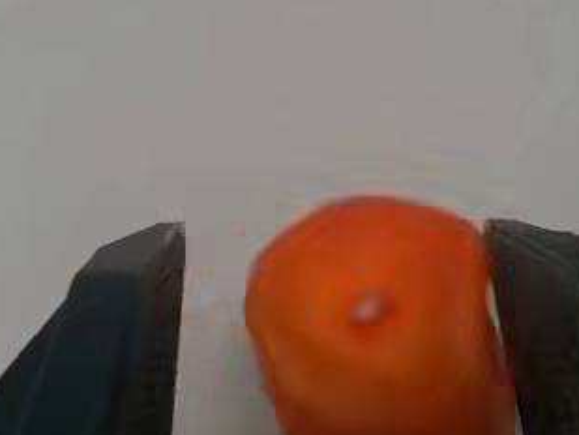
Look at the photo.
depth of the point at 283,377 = 3 inches
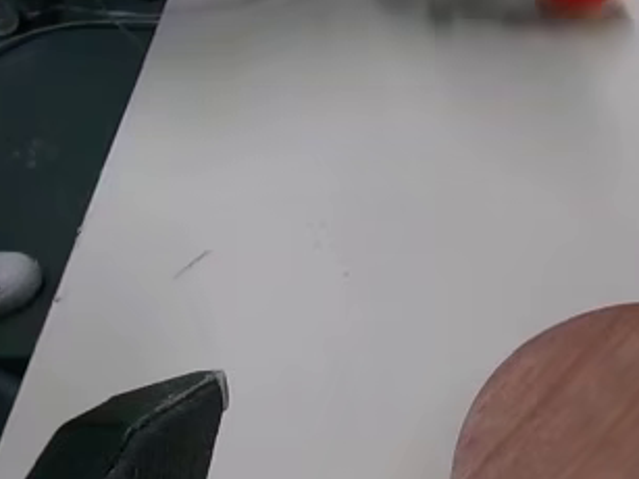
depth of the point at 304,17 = 16 inches
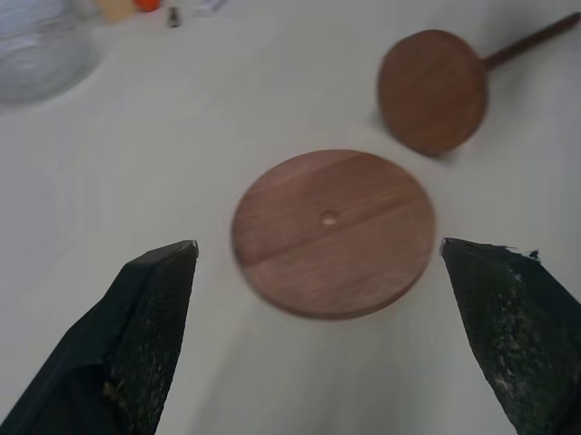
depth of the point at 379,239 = 9 inches
